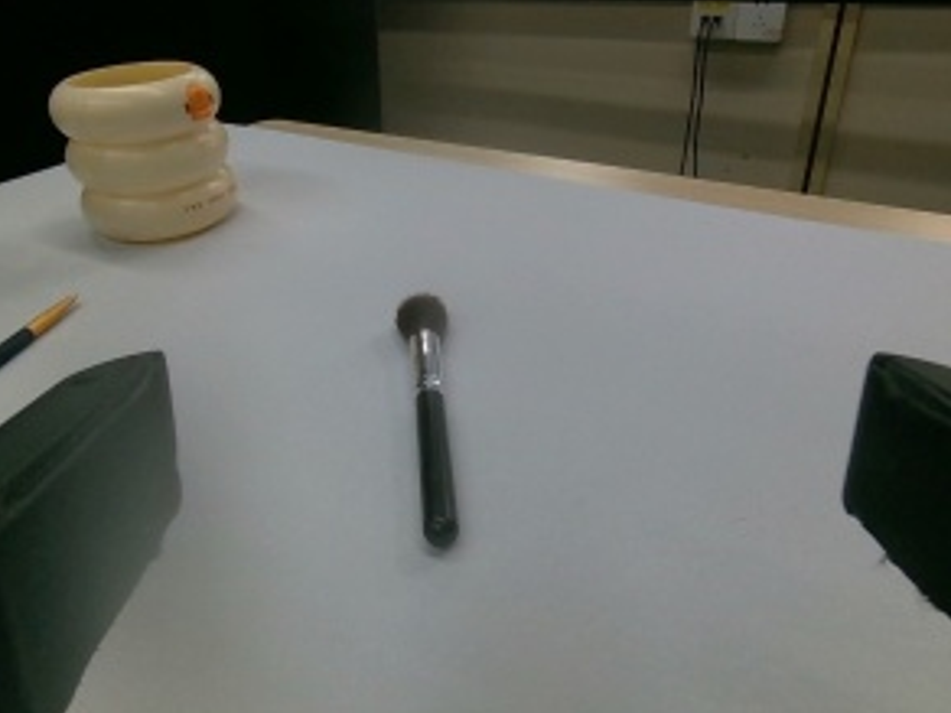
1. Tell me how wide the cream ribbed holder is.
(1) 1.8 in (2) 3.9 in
2
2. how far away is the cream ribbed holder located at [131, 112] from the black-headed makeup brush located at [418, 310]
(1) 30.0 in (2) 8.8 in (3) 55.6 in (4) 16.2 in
2
